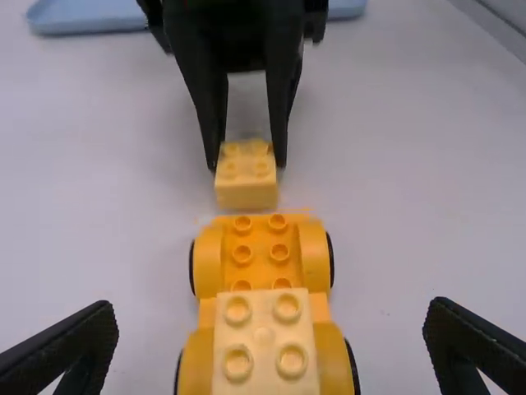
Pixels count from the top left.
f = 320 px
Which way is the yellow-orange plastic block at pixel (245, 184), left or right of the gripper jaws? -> Left
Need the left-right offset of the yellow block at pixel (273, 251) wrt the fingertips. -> Right by 1mm
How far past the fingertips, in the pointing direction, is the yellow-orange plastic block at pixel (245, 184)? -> 85mm
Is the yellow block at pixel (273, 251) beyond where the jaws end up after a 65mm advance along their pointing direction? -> No
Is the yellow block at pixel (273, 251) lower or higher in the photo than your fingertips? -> Higher
